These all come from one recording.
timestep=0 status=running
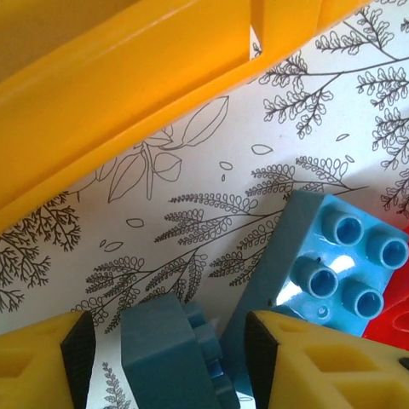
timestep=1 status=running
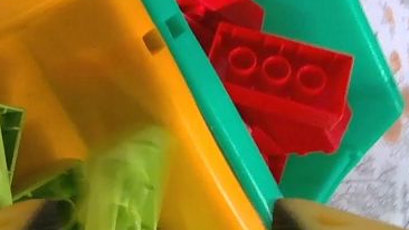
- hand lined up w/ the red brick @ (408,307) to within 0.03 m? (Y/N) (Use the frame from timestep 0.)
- N
